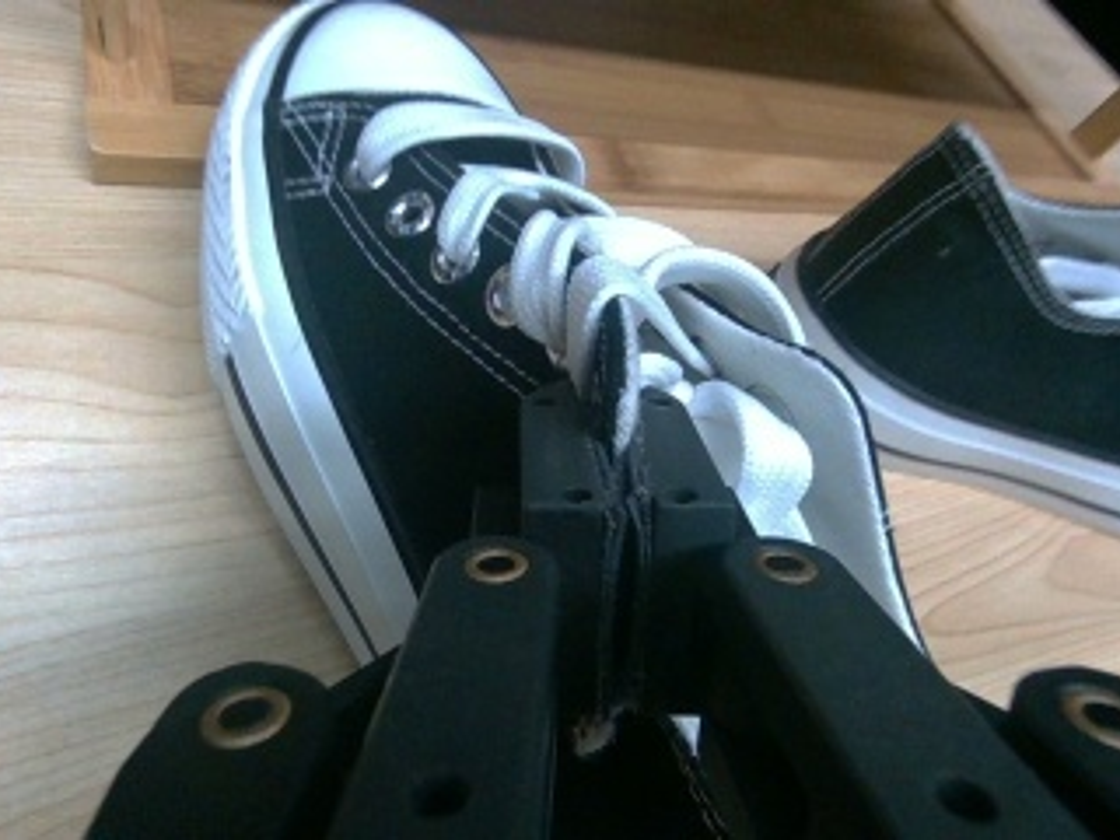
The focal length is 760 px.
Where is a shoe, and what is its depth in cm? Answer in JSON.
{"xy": [1041, 330], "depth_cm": 18.7}
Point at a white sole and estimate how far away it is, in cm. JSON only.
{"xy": [264, 372], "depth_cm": 11.6}
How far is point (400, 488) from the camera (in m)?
0.119
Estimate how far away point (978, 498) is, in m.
0.233
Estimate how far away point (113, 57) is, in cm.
19.4
